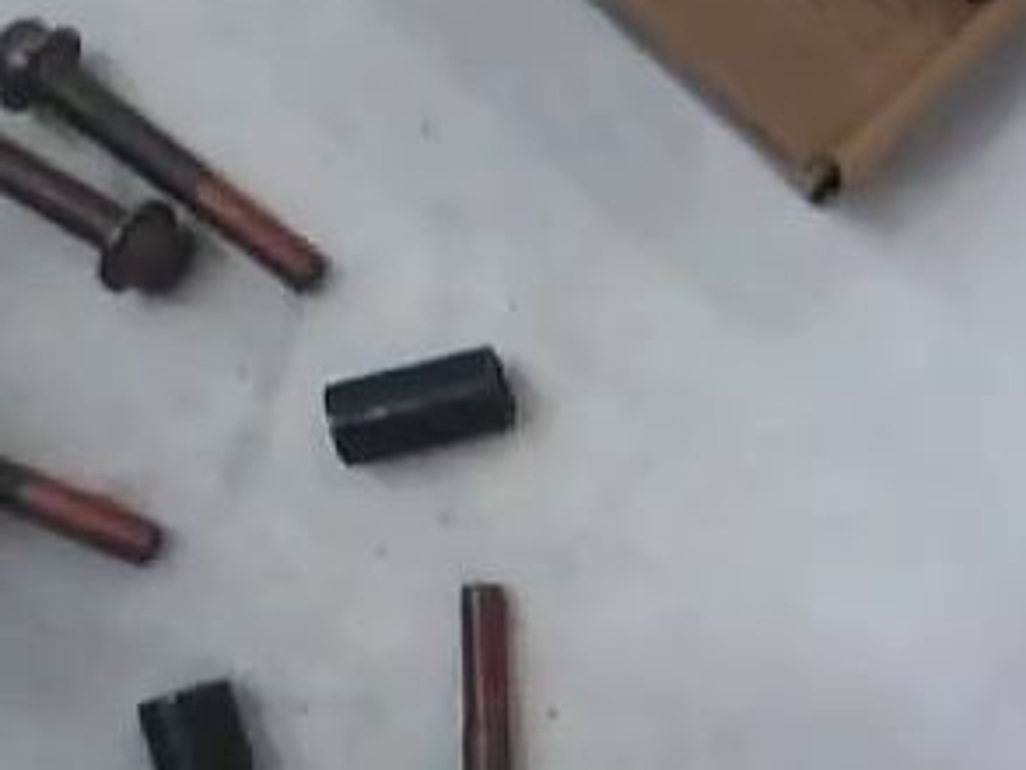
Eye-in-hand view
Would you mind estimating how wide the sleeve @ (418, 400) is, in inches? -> Approximately 0.7 in
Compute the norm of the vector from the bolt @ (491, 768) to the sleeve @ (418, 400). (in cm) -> Approximately 7.3 cm
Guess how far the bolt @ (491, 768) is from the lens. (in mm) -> Approximately 336 mm
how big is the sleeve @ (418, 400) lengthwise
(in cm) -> Approximately 3.6 cm
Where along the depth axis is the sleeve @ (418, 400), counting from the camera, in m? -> Approximately 0.332 m
